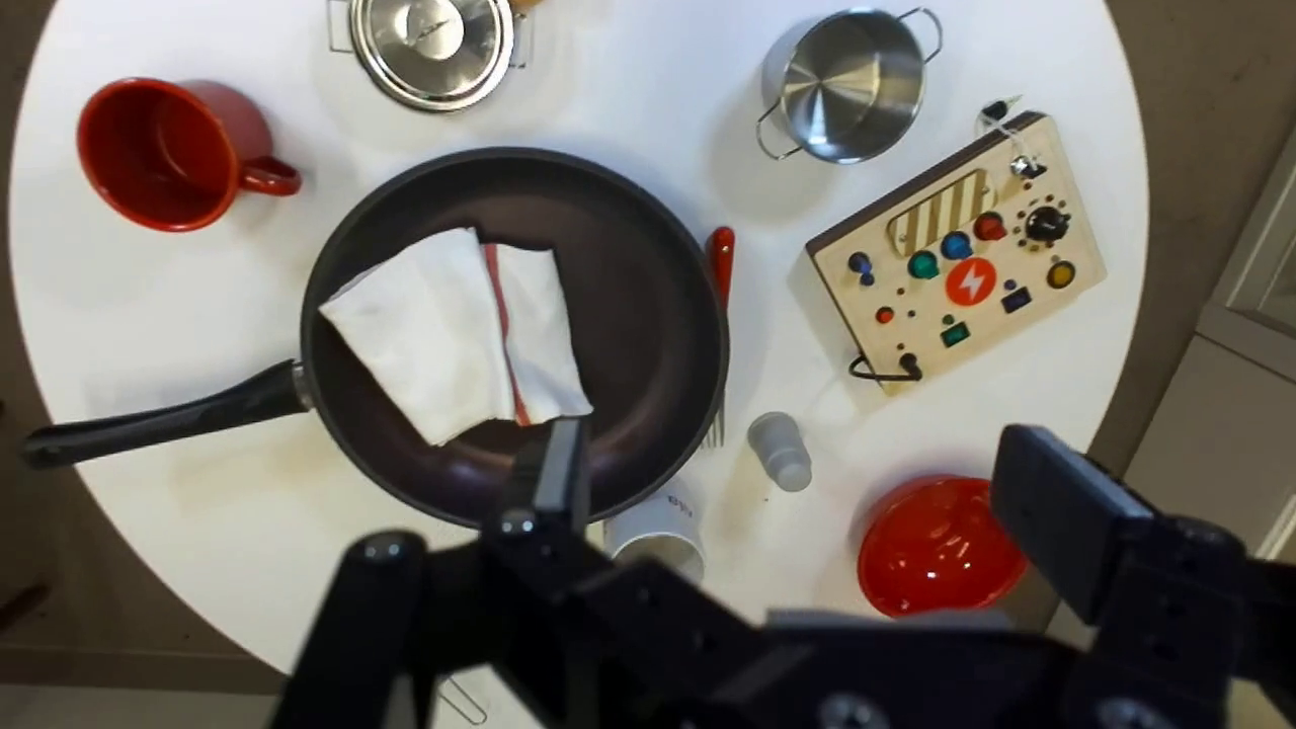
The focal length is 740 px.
In this photo, which way must the black pan at pixel x=538, y=198 travel vertically to reach the white towel at pixel x=448, y=317: up or down?
(A) down (B) up
(A) down
Compared with 37 centimeters, is the white towel at pixel x=448, y=317 narrower?
(A) No (B) Yes
(B) Yes
Which way must the white towel at pixel x=448, y=317 move to be centred horizontally in the photo, right or left?
(A) left (B) right
(B) right
